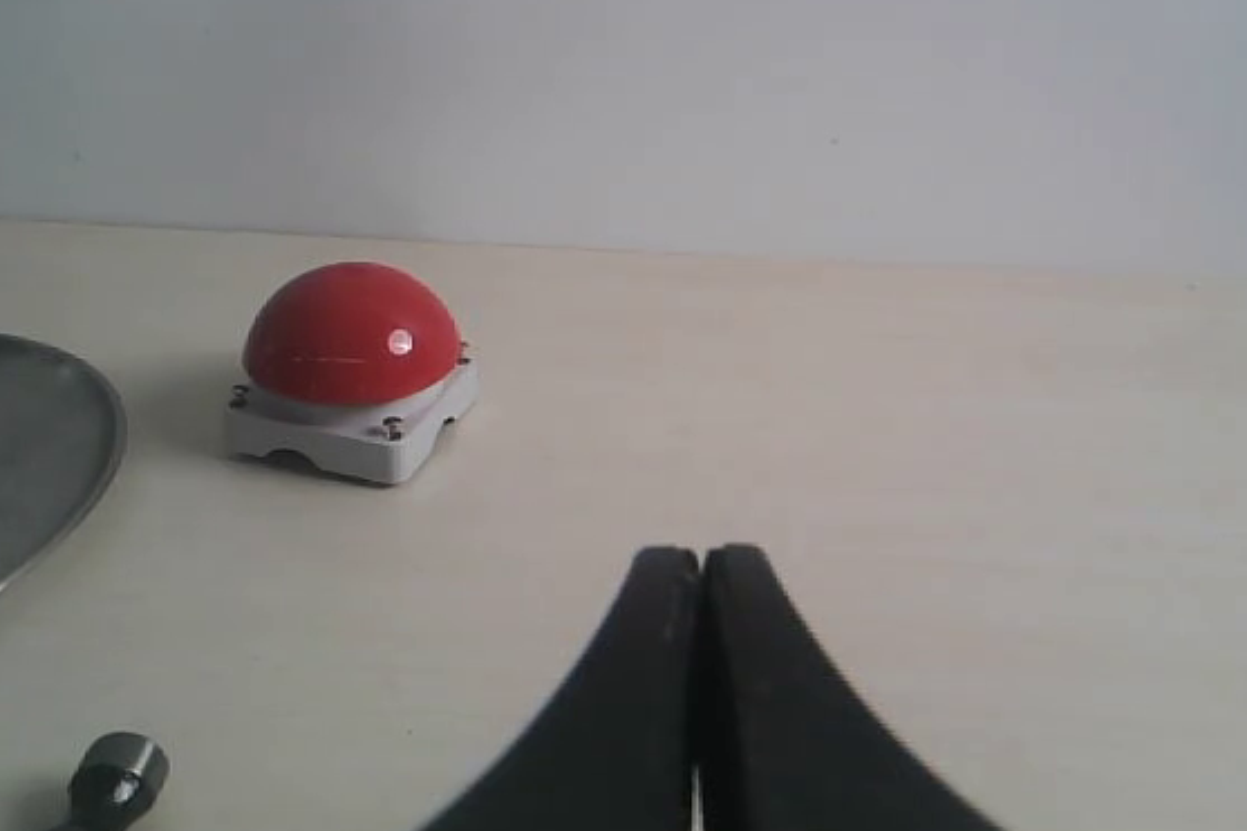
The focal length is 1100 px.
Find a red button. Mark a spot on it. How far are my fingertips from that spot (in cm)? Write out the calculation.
Where the fingertips would meet: pixel (708, 630), depth: about 12.0 cm
Red button: pixel (352, 330), depth: about 45.7 cm
Forward = object depth - fingertip depth = 45.7 - 12.0 = 33.7 cm
Right of the fingertips: about -14.3 cm
Down from the fingertips: about -3.0 cm
Total distance = sqrt(forward^2 + right^2 + down^2) = sqrt(33.7^2 + (-14.3)^2 + (-3.0)^2) = 36.7 cm
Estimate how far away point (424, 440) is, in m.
0.477
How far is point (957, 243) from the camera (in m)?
0.693
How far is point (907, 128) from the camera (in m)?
0.655
